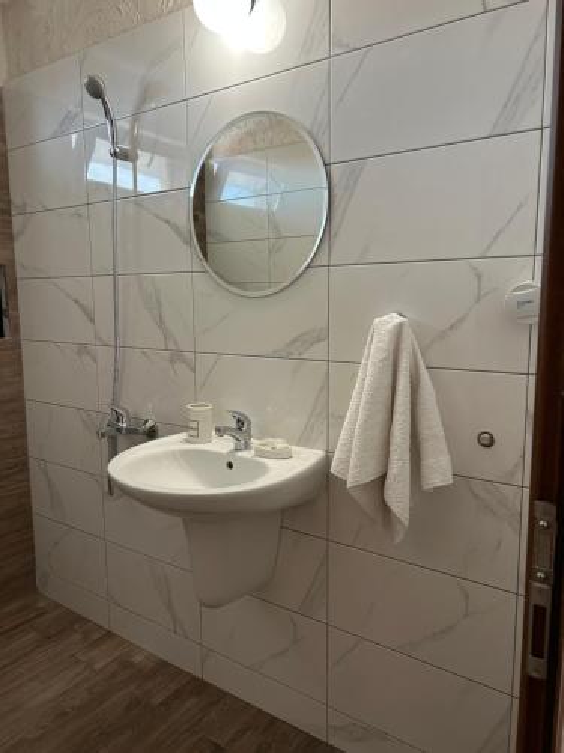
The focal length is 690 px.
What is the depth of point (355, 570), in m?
2.065
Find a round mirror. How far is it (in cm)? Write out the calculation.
Pixel: (259, 204)
Edges: (248, 294), (269, 113)
Size in pixels = √((269 − 248)² + (294 − 113)²) = 182 px
True size ≈ 55.3 cm
Distance = focal length × true size / size in pixels = 690 × 55.3 / 182 = 209.7 cm
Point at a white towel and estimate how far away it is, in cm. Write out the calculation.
Pixel: (391, 425)
Edges: (394, 314), (394, 539)
Size in pixels = 539 − 314 = 225 px
True size ≈ 58.7 cm
Distance = focal length × true size / size in pixels = 690 × 58.7 / 225 = 180.0 cm
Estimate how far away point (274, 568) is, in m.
2.214
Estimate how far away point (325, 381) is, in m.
2.045
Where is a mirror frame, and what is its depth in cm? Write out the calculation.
Pixel: (322, 225)
Edges: (248, 297), (271, 110)
Size in pixels = √((271 − 248)² + (297 − 110)²) = 188 px
True size ≈ 58.0 cm
Distance = focal length × true size / size in pixels = 690 × 58.0 / 188 = 212.9 cm
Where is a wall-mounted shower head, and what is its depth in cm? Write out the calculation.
Pixel: (109, 115)
Edges: (90, 74), (125, 160)
Size in pixels = √((125 − 90)² + (160 − 74)²) = 93 px
True size ≈ 29.6 cm
Distance = focal length × true size / size in pixels = 690 × 29.6 / 93 = 219.6 cm
